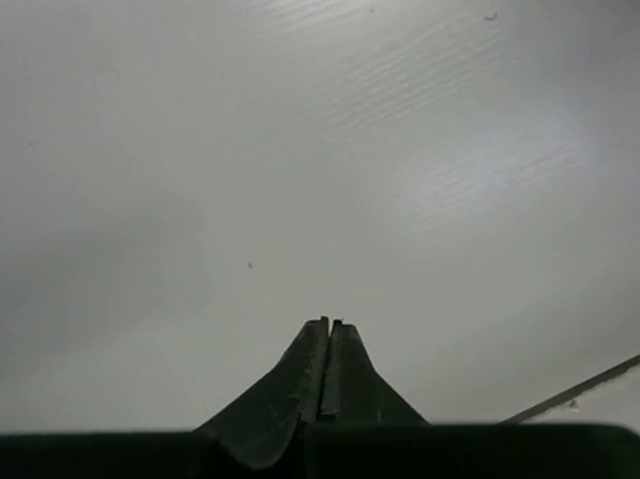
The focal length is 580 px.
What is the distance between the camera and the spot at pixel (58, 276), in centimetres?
33.4 cm
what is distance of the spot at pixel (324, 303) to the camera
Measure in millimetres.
373 mm
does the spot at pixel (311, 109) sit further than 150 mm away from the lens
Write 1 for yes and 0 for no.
1
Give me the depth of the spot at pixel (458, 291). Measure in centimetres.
39.1 cm
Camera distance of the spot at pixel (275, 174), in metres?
0.338 m
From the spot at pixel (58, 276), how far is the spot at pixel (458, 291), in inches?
9.8 in
